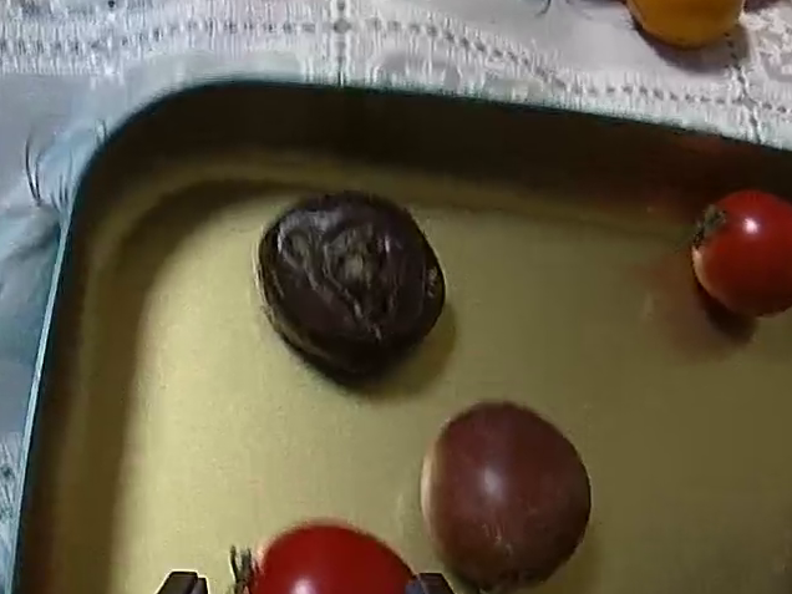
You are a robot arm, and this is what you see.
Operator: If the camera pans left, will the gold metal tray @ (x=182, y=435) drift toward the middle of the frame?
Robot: yes
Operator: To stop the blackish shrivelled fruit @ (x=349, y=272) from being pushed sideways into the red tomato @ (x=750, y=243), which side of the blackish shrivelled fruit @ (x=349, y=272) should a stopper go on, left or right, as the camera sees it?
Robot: right
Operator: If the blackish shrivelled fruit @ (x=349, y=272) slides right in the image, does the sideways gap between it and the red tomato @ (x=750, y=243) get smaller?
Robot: yes
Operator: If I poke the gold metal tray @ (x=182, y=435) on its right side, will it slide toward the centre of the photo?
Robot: no
